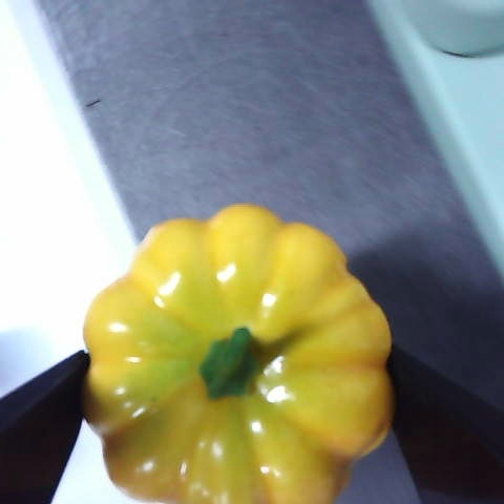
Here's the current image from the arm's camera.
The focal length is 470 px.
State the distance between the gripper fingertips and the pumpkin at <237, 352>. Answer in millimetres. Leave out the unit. 24
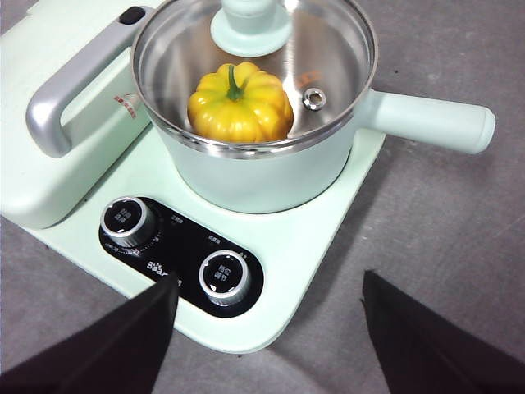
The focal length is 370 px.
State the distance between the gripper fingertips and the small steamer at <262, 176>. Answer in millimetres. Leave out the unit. 116
